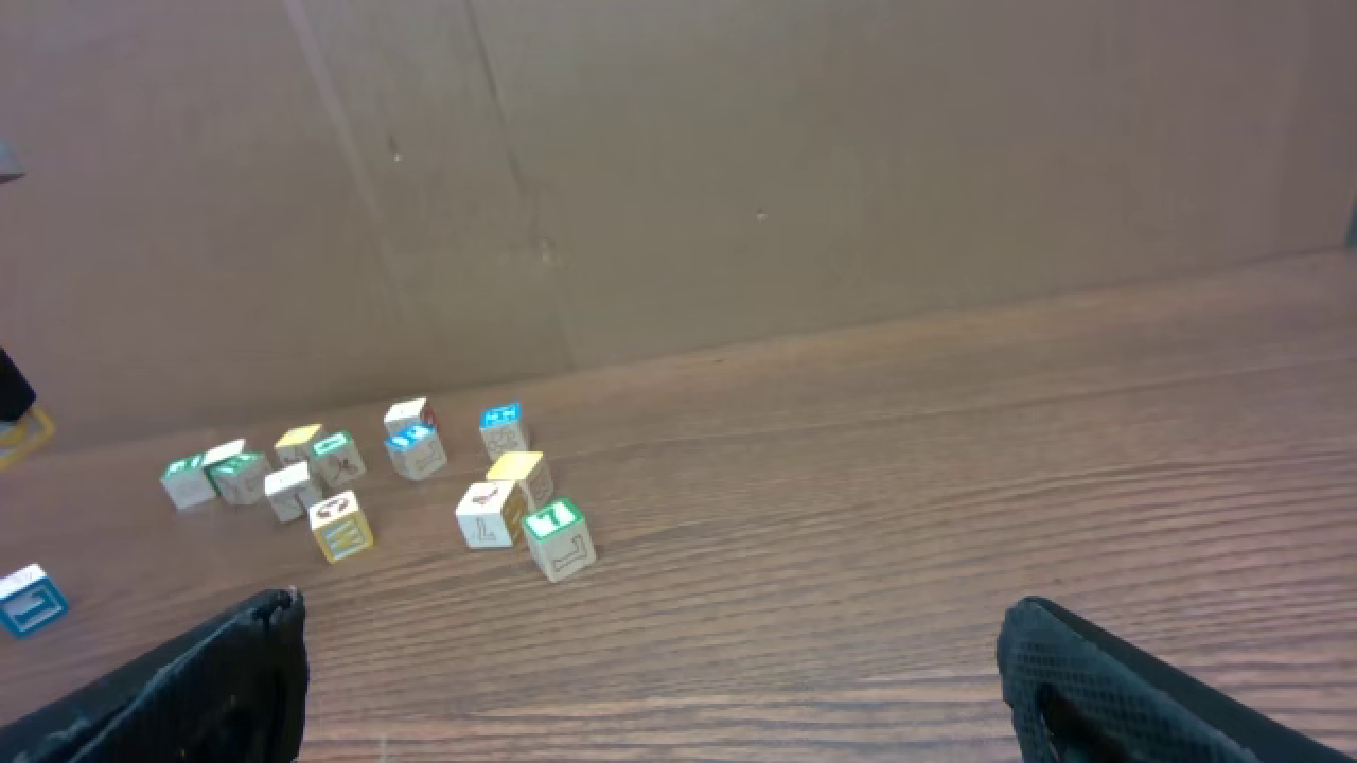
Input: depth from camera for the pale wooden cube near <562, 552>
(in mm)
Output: 386 millimeters.
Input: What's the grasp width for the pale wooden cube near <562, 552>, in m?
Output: 0.033 meters.
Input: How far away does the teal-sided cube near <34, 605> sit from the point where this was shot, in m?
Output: 0.447 meters.
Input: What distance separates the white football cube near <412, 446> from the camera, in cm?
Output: 51.7 centimeters.
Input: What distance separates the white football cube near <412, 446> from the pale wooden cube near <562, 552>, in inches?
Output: 7.6 inches.
